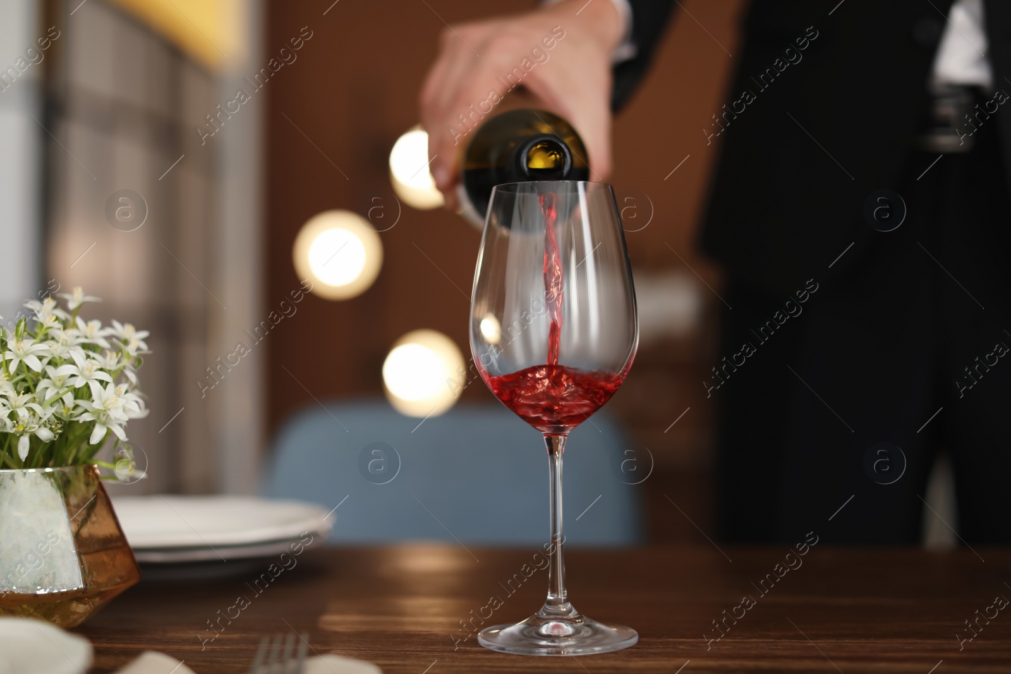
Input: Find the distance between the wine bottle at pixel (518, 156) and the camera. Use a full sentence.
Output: The wine bottle at pixel (518, 156) sits 89.8 cm from the camera.
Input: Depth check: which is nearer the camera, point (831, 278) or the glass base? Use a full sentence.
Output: Of point (831, 278) and the glass base, the one in front from the camera's view is the glass base.
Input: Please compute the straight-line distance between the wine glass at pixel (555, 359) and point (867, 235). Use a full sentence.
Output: Between the wine glass at pixel (555, 359) and point (867, 235), the distance is 53.6 cm.
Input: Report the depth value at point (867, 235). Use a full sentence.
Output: Relative to the camera, point (867, 235) sits at a depth of 123.6 cm.
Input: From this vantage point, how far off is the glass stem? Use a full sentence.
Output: Seen from the camera, the glass stem lies at a depth of 79.6 cm.
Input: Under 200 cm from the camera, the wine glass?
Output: Yes.
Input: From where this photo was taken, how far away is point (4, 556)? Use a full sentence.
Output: Seen from the camera, point (4, 556) lies at a depth of 77.5 cm.
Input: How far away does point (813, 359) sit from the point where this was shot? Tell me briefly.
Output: The depth of point (813, 359) is 128.0 cm.
